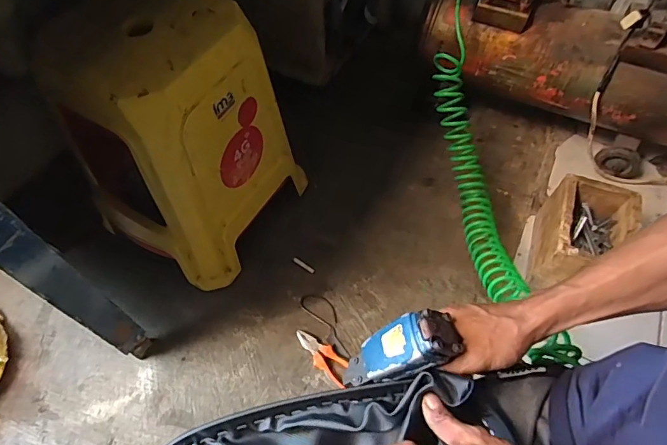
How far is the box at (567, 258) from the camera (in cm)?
88.2
